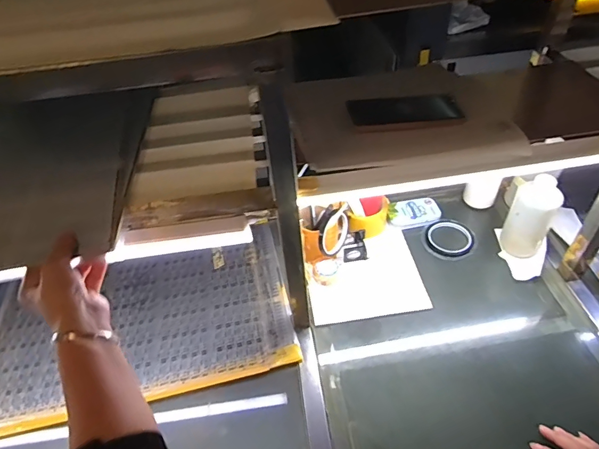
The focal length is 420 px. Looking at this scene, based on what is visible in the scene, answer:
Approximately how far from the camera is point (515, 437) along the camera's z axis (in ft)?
1.986

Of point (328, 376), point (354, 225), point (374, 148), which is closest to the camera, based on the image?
point (374, 148)

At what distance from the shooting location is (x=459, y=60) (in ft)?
6.061

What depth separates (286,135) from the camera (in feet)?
1.495

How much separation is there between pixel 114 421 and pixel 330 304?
48.2 cm

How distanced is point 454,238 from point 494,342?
0.234m

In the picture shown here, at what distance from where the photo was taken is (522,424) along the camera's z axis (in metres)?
0.621

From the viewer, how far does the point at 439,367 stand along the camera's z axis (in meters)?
0.679

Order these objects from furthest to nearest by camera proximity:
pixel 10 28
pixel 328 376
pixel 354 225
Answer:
pixel 354 225
pixel 328 376
pixel 10 28

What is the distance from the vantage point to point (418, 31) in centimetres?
176.7

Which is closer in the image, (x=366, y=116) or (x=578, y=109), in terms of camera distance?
(x=366, y=116)

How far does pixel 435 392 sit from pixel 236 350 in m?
0.330

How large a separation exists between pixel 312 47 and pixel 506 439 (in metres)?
1.868

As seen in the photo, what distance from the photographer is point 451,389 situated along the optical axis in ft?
2.120

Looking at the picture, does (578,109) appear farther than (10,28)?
Yes

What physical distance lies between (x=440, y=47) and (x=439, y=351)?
4.916ft

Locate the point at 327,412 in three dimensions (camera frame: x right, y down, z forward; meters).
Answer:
(0.043, 0.290, 0.647)

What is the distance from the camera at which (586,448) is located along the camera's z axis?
56.5 centimetres

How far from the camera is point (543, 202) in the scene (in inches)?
29.50

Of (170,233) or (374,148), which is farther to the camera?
(374,148)

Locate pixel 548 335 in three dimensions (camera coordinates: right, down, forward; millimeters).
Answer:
(427, 190, 718)

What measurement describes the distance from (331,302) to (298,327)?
0.085 m

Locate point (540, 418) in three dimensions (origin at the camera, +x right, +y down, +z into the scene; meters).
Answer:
(0.362, 0.292, 0.629)
